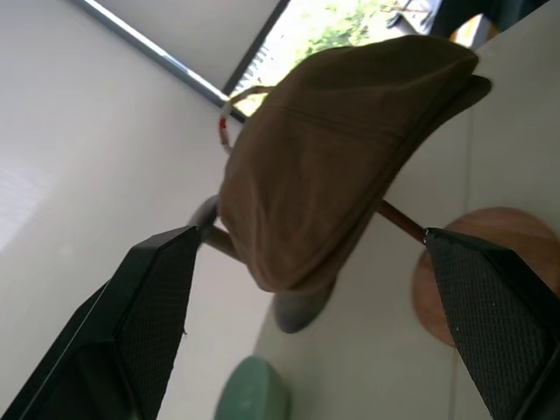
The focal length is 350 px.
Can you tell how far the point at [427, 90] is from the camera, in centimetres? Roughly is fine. 18
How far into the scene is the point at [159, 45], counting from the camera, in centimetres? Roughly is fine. 84
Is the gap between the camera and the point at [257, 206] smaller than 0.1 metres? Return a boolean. false
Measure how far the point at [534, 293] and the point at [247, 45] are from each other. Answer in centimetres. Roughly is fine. 101
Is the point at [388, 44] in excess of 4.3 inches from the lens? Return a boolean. true
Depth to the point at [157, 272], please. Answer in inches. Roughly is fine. 3
